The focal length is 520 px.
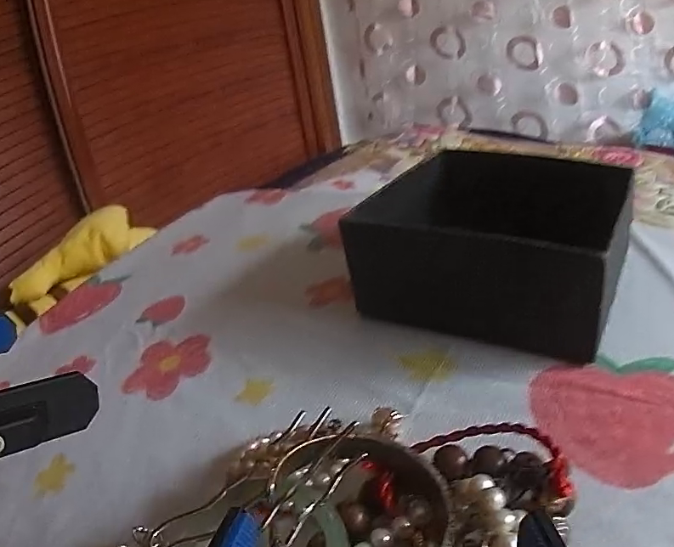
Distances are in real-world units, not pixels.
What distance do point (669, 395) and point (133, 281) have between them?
36.7cm

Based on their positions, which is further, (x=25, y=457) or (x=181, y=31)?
(x=181, y=31)

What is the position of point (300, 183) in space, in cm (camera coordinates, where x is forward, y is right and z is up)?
(119.7, -8.5, 21.0)

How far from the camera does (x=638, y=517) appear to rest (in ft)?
0.461

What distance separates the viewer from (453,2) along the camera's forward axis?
1.920m

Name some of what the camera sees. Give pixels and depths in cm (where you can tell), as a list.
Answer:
- open black square cardboard box (493, 259): 21.5 cm
- silver hair comb (187, 539): 16.4 cm
- engraved silver metal bangle (365, 539)

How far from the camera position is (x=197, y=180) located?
1.136 m

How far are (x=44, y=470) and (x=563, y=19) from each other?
2108 millimetres

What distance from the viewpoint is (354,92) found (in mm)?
2353

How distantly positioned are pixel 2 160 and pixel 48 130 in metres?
0.106

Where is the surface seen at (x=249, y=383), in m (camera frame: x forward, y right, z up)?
(0.247, -0.043, -0.052)

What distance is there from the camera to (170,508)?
0.611ft

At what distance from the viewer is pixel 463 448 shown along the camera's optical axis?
0.610 feet

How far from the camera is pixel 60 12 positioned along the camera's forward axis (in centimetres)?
77.5

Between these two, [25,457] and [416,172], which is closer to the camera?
[25,457]

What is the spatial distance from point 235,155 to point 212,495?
112.1 centimetres

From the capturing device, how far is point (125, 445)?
22.5 centimetres

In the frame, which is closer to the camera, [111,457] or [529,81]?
[111,457]
